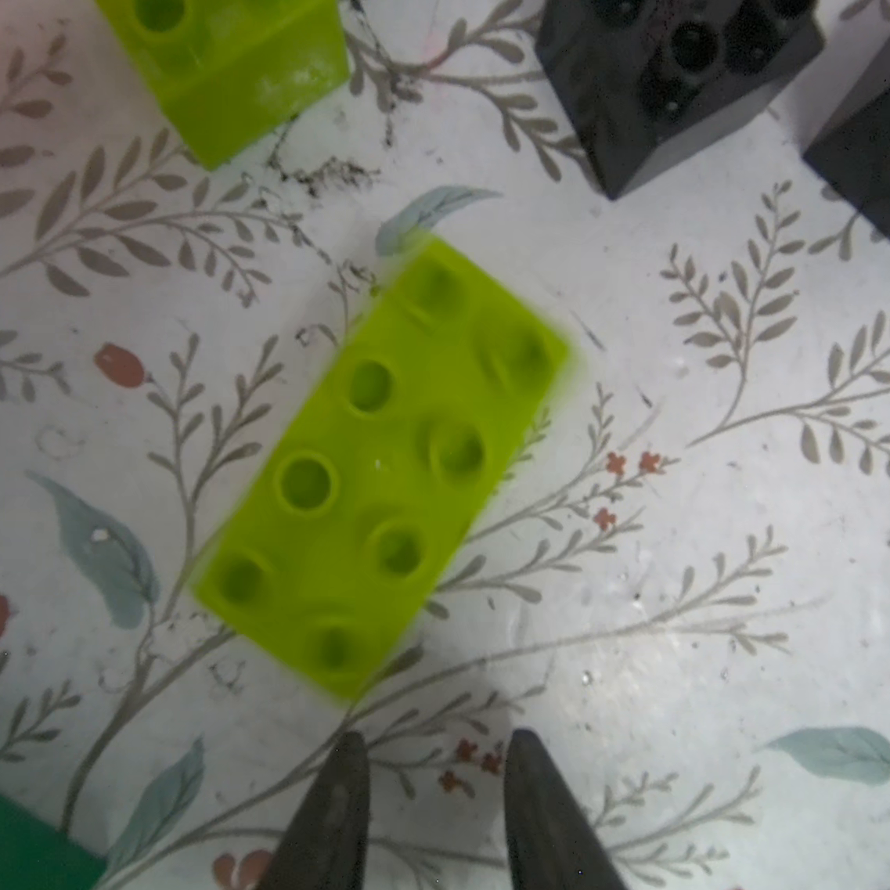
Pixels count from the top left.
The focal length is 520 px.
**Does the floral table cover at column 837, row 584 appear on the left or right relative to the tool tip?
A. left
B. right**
B

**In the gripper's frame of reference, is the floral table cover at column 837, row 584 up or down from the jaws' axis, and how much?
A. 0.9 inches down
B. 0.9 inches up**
B

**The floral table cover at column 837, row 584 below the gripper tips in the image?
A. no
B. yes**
A

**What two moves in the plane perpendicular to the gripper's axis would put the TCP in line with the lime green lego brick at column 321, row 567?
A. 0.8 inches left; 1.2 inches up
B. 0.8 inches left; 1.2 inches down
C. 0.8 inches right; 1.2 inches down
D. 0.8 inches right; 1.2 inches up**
A

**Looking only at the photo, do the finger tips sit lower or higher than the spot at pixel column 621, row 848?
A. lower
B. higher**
B

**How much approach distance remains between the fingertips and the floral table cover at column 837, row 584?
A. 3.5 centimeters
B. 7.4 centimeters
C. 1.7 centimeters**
C

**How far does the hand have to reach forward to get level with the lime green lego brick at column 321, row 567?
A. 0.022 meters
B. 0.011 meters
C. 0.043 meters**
B

